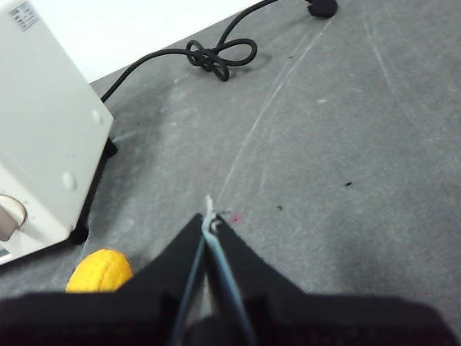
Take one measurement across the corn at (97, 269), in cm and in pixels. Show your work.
Real size ≈ 4.1 cm
Opposite edges: (73, 271), (131, 268)
Size in the image = √((131 - 73)² + (271 - 268)²) = 58 px
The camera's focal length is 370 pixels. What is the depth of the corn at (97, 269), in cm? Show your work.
Depth = focal length × real size / size in the image = 370 × 4.1 / 58 = 26.2 cm
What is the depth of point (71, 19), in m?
0.710
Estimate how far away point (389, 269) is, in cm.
21.4
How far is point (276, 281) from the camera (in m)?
0.084
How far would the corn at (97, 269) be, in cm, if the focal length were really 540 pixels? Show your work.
Depth = focal length × real size / size in the image = 540 × 4.1 / 58 = 38.2 cm
